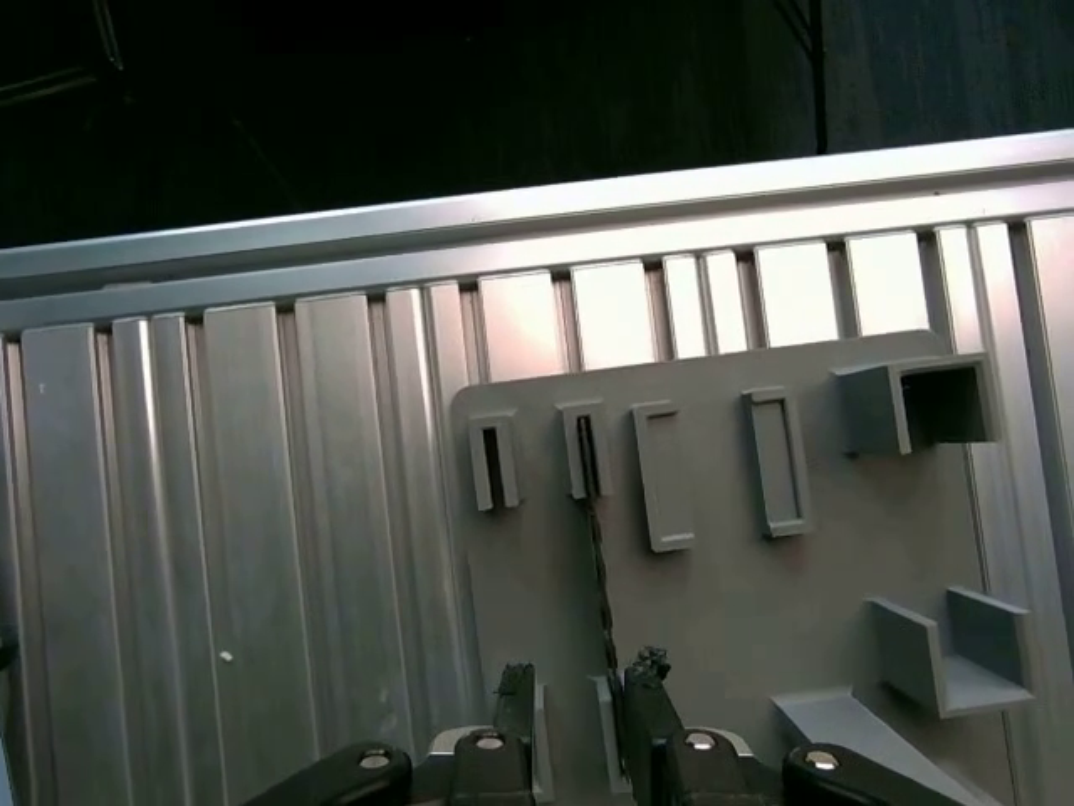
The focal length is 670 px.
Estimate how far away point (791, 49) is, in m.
1.134
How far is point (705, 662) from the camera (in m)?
0.272
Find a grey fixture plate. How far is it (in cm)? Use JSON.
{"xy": [759, 620], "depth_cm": 27.2}
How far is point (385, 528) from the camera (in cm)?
28.0
